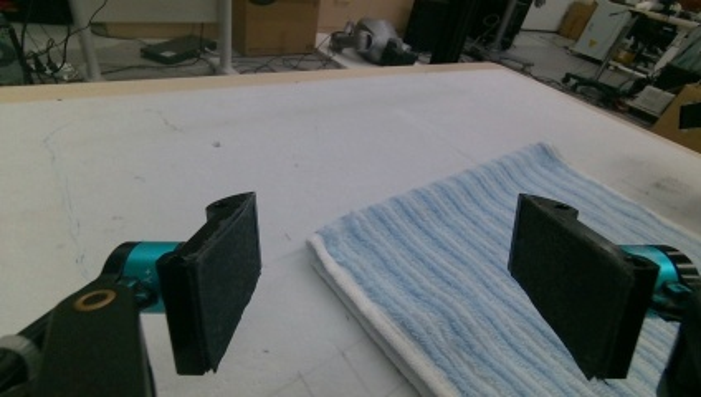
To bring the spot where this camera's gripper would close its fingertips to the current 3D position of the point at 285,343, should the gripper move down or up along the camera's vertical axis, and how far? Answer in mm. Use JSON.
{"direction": "down", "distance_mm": 52}

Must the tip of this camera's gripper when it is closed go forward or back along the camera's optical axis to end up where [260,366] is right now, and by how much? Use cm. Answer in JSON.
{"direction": "forward", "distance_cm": 2.6}

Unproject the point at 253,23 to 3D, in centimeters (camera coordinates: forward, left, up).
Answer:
(214.8, 58.2, 105.0)

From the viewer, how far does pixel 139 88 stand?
11.82 inches

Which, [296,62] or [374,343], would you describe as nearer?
[374,343]

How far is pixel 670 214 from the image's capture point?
0.307 m

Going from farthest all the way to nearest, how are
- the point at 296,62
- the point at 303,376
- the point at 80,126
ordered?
the point at 296,62 → the point at 80,126 → the point at 303,376

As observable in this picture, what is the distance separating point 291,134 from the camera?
28.6 centimetres

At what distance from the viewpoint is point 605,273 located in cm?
6.7

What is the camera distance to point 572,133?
419 millimetres

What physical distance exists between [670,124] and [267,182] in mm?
3083

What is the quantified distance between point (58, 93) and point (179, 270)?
0.293m

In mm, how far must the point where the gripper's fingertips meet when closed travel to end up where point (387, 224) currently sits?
107

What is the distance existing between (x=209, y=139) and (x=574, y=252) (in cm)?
24.1

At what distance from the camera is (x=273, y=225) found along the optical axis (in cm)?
20.2

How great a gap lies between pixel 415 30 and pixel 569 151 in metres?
2.776

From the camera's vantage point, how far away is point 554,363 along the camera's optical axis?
0.166 m

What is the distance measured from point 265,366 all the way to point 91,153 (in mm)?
178

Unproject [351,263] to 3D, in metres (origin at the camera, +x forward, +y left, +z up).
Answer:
(0.188, 0.000, -0.034)

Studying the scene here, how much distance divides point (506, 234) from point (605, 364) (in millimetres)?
180

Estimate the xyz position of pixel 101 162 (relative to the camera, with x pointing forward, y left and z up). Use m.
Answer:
(0.216, 0.151, 0.022)

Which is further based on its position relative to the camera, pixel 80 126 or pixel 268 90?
pixel 268 90

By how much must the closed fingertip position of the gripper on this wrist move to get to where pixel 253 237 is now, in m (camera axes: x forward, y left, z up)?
(-0.017, 0.036, -0.003)

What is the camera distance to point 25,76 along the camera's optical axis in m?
1.188

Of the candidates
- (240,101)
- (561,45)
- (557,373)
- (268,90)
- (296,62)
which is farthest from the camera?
(561,45)

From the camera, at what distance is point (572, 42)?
405.6 cm

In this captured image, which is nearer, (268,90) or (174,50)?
(268,90)
